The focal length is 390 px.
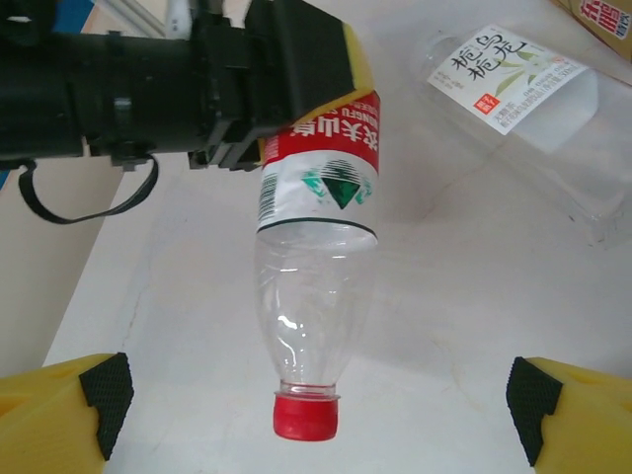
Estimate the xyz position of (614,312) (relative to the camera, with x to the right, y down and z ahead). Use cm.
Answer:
(15.7, 3.9, 20.1)

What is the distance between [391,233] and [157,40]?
19.9 cm

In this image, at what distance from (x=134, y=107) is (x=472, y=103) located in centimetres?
19.3

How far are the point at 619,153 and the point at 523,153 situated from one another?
0.052 m

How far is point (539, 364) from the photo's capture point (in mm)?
85

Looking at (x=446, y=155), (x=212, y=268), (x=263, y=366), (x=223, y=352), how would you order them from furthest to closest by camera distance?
(x=212, y=268) > (x=223, y=352) > (x=263, y=366) > (x=446, y=155)

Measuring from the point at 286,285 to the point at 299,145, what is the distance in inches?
2.78

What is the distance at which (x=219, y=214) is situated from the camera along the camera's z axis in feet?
1.457

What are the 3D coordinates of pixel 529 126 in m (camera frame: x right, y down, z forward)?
(0.148, -0.076, 0.264)

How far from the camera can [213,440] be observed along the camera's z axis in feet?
1.072

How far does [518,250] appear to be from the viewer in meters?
0.240

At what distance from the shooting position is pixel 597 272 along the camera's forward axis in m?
0.211

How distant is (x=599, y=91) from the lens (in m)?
0.202

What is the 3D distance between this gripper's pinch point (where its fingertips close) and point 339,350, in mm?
96

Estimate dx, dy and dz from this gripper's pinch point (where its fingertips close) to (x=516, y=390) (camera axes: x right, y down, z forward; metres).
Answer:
(0.047, 0.003, -0.003)

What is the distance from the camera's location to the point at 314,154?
0.639 feet

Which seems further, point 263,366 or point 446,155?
point 263,366

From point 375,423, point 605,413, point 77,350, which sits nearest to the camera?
point 605,413

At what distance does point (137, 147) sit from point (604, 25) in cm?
28.0

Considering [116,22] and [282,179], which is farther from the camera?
[116,22]

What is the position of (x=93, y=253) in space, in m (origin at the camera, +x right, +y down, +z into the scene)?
(-0.351, 0.026, 0.612)

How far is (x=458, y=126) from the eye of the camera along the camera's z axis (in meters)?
0.298

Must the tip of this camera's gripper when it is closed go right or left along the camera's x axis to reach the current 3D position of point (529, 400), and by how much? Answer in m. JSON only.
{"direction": "right", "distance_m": 0.047}

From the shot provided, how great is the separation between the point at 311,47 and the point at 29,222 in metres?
0.624

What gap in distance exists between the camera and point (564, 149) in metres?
0.245

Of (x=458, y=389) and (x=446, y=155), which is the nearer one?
(x=458, y=389)

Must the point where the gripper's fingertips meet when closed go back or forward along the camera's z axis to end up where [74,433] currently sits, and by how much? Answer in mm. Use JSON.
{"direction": "back", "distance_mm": 19}
